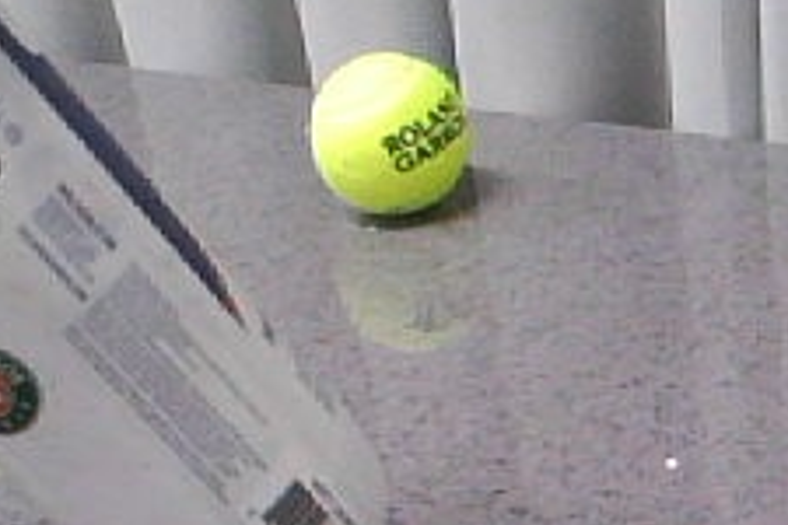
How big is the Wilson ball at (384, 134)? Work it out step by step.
Real span ~ 6.7 cm
Edge pixels: (309, 134), (471, 134)
Span in pixels = 471 - 309 = 162 px
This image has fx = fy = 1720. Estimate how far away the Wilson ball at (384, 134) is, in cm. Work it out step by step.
Depth = focal length * real span / span in pixels = 1720 * 6.7 / 162 = 71.1 cm
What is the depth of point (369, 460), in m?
0.47
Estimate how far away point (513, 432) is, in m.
0.57
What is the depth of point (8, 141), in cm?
36.8
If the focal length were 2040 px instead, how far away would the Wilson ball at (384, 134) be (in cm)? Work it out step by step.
Depth = focal length * real span / span in pixels = 2040 * 6.7 / 162 = 84.4 cm
